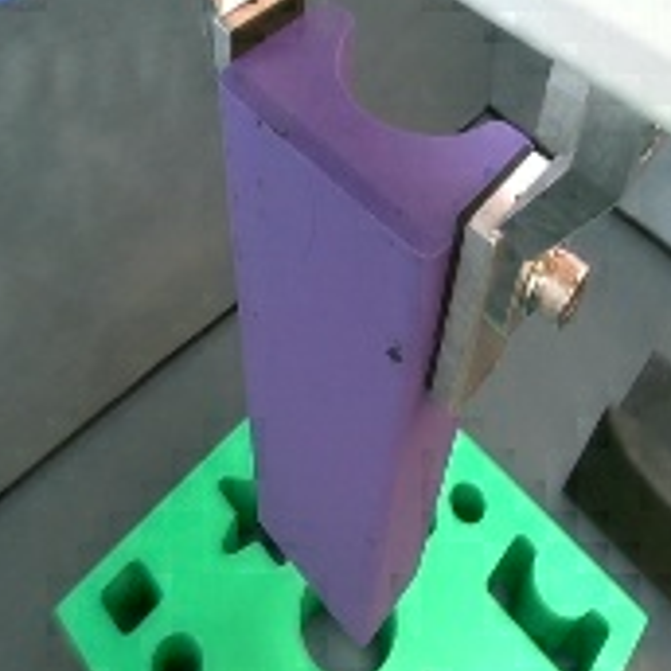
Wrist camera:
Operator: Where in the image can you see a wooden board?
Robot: This image doesn't seem to have a wooden board in it.
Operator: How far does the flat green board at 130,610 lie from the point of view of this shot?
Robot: Around 35.2 cm
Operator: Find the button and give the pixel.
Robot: This image doesn't seem to have a button in it.
